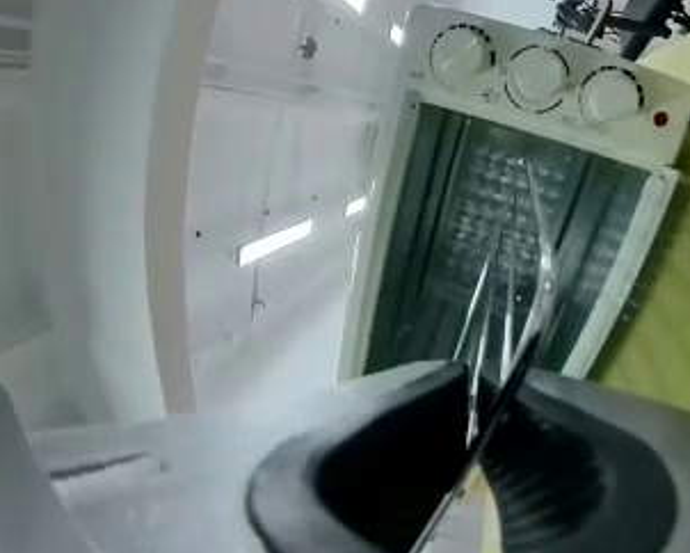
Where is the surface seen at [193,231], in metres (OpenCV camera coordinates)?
(-1.435, -0.370, 3.357)

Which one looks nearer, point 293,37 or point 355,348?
point 355,348

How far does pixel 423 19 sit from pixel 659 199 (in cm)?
24.9

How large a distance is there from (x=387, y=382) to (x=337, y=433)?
2.4cm

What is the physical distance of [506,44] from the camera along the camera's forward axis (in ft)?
0.660

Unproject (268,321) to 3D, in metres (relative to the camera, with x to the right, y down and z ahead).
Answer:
(-0.952, 0.556, 4.587)

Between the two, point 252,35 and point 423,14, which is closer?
point 423,14

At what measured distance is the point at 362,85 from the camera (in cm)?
469.7

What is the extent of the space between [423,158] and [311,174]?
454.0 cm

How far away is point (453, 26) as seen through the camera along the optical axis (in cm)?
21.2

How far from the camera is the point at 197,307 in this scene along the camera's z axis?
138.83 inches

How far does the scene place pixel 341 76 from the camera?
4.233 meters

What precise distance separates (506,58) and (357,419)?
259mm

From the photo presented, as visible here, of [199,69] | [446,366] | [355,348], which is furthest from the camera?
[199,69]

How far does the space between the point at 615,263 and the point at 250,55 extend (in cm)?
358.4

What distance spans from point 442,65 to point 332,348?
4292 mm

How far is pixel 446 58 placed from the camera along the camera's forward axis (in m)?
0.224

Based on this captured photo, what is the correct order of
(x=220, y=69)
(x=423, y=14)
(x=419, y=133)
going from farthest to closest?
(x=220, y=69), (x=419, y=133), (x=423, y=14)

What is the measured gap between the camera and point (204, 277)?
11.465 ft

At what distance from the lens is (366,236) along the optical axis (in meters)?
0.332

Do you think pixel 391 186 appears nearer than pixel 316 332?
Yes

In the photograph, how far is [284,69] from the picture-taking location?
133.47 inches

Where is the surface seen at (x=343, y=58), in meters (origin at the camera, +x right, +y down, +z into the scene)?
(-0.179, -2.808, 4.071)
